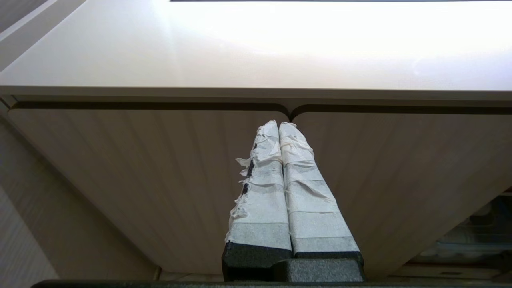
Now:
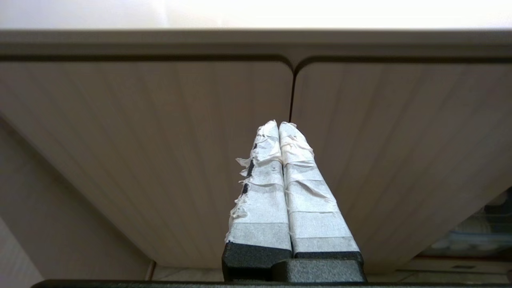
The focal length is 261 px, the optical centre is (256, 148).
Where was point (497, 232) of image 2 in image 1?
[481, 241]
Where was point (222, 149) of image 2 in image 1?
[226, 174]
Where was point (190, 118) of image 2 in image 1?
[199, 150]
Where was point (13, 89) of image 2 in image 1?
[48, 126]
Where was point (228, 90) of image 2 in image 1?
[233, 130]
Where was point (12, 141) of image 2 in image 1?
[40, 164]
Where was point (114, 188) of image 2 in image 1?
[127, 204]
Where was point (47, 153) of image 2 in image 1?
[70, 175]
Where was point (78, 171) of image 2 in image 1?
[96, 189]
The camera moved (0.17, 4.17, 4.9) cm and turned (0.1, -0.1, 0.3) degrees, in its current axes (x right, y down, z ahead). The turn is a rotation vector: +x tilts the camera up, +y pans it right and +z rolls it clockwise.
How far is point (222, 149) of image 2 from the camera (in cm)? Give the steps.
Same point in image 1: (226, 174)
Lens distortion: small
Without the rotation = (226, 174) rotated by (-0.1, 0.1, -0.3) degrees = (227, 175)
Parallax in y = 175 − 149 = 26 px
Pixels from centre = 175 − 148 = 27 px
Depth = (focal length × move down − pixels from centre × move ahead) / parallax = (261 × 4.17 − 27 × 4.9) / 26 = (1088.37 − 132.3) / 26 = 956.07 / 26 = 36.8 cm
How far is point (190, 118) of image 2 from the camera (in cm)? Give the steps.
Same point in image 1: (199, 150)
Lens distortion: small
Without the rotation = (199, 150) rotated by (-0.1, 0.1, -0.3) degrees = (199, 151)
Parallax in y = 151 − 118 = 33 px
Pixels from centre = 151 − 148 = 3 px
Depth = (focal length × move down − pixels from centre × move ahead) / parallax = (261 × 4.17 − 3 × 4.9) / 33 = (1088.37 − 14.7) / 33 = 1073.67 / 33 = 32.5 cm
